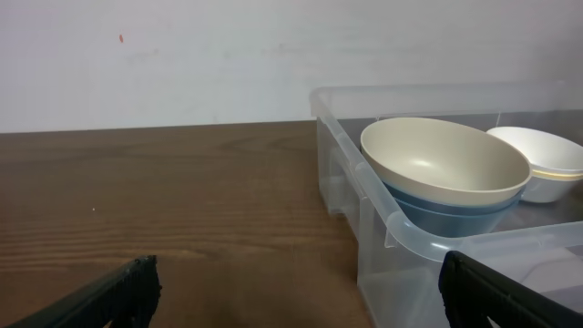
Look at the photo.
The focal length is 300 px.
> In which direction and by how much should the end effector translate sideways to align with the blue bowl at <450, 226>? Use a full sentence.
The lateral shift required before the jaws line up with the blue bowl at <450, 226> is 142 mm to the right.
> depth from camera for the blue bowl at <450, 226>
Use a full sentence.
The estimated depth of the blue bowl at <450, 226> from the camera is 267 mm.
